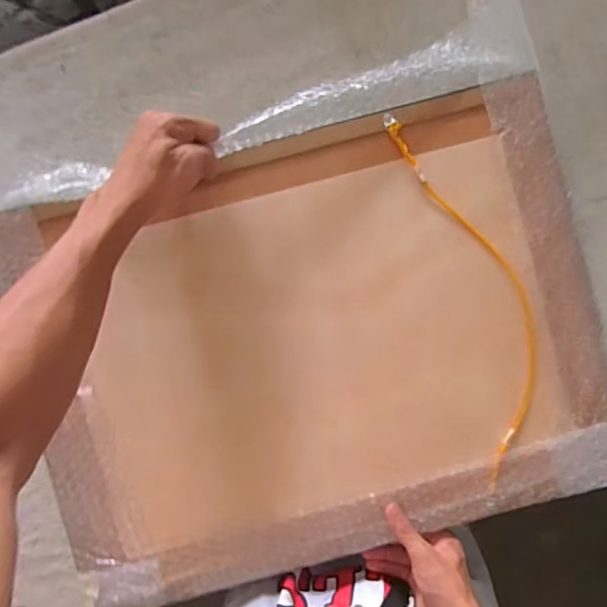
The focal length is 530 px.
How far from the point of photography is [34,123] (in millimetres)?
605

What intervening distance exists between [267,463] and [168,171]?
286 millimetres

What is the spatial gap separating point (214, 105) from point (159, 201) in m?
0.194

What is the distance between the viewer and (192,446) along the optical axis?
0.526 metres

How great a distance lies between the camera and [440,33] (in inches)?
22.41

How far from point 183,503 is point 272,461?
9.6 centimetres

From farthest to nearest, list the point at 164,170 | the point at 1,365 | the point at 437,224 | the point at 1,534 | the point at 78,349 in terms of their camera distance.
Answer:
the point at 437,224, the point at 164,170, the point at 78,349, the point at 1,365, the point at 1,534

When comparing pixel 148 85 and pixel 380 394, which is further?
pixel 148 85

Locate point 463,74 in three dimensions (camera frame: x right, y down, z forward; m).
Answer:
(0.159, -0.218, 0.516)

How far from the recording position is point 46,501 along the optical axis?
0.562 meters

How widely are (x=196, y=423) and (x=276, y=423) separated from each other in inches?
3.10

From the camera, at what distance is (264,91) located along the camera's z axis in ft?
1.930

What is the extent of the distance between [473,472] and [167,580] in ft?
1.043

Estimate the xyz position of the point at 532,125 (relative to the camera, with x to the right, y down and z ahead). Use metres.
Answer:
(0.226, -0.169, 0.508)

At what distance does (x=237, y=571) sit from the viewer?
509 mm

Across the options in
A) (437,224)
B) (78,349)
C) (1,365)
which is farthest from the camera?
(437,224)

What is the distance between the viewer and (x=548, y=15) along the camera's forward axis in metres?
0.557

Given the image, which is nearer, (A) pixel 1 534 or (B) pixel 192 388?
(A) pixel 1 534

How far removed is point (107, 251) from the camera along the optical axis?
0.412 m

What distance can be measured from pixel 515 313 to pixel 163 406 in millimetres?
360

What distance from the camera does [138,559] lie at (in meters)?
0.515

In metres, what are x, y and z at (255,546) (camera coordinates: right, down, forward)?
(-0.044, 0.243, 0.507)
